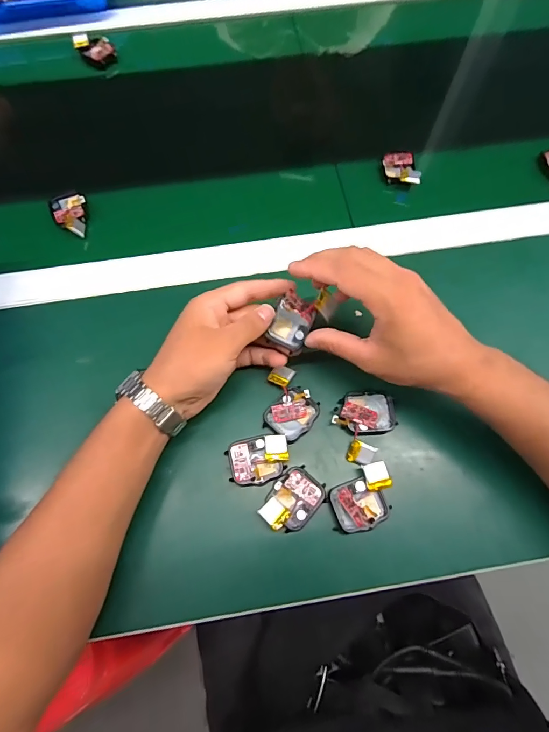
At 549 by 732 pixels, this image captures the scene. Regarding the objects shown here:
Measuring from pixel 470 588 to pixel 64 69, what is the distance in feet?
2.852

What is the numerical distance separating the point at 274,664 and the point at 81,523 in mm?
266

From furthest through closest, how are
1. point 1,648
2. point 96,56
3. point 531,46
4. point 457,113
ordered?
point 457,113
point 531,46
point 96,56
point 1,648

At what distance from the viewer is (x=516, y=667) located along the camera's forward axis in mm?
454

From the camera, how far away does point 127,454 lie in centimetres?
27.7

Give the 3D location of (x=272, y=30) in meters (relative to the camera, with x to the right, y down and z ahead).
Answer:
(-0.003, -0.567, 0.644)

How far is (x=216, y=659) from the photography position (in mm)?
454

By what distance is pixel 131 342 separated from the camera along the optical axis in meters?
0.380

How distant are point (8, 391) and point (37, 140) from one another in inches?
29.24

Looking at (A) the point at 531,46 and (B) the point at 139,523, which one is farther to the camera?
(A) the point at 531,46

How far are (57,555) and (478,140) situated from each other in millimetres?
905

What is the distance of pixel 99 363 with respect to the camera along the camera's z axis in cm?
37.2

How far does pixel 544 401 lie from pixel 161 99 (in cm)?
98.6

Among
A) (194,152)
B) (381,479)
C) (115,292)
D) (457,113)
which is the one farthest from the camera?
(194,152)

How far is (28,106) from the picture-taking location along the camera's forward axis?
31.17 inches

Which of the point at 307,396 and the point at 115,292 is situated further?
the point at 115,292

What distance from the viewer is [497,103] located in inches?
26.51

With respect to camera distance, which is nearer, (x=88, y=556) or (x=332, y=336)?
(x=88, y=556)

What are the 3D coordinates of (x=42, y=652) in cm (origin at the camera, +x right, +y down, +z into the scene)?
(-14.2, 17.5, 23.3)

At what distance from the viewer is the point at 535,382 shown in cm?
27.5

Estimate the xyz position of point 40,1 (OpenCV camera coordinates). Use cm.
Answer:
(-31.5, -49.1, 51.4)

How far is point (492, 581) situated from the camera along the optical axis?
1.636 feet

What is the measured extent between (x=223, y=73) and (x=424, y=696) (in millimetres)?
1137
